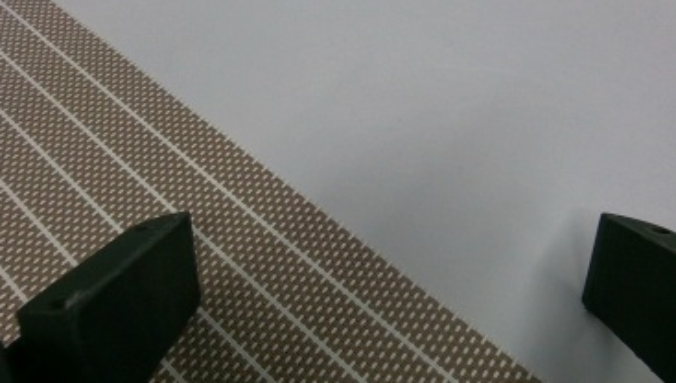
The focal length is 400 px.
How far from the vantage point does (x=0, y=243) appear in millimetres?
107

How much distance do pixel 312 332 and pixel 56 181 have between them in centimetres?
8.5

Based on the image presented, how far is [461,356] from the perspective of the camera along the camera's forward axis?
8.8 cm

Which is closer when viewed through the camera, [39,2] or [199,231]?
[199,231]

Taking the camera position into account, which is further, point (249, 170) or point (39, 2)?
point (39, 2)

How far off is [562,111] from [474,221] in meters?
0.049

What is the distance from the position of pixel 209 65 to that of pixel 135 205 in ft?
0.176

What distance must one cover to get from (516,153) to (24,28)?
173mm

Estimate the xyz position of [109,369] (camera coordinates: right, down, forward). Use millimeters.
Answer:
(-34, 26, 60)

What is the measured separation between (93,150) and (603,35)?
16.9 cm

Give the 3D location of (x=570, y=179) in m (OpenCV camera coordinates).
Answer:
(0.065, -0.003, 0.109)

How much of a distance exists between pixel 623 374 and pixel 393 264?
0.057 m

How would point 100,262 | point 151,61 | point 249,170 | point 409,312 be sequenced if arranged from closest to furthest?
point 100,262 < point 409,312 < point 249,170 < point 151,61

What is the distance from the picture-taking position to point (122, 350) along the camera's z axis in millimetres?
63

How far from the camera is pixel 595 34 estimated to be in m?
0.135

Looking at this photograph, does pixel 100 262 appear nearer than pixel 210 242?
Yes

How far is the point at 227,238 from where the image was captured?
10.5 cm

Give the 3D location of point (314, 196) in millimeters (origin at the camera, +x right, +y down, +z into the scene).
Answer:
(-6, 1, 110)

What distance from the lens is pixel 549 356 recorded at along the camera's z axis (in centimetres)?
8.8

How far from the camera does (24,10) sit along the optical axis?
152mm

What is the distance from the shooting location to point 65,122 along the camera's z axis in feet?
0.413

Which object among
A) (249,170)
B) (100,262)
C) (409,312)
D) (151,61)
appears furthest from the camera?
(151,61)

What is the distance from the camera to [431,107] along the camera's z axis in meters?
0.123
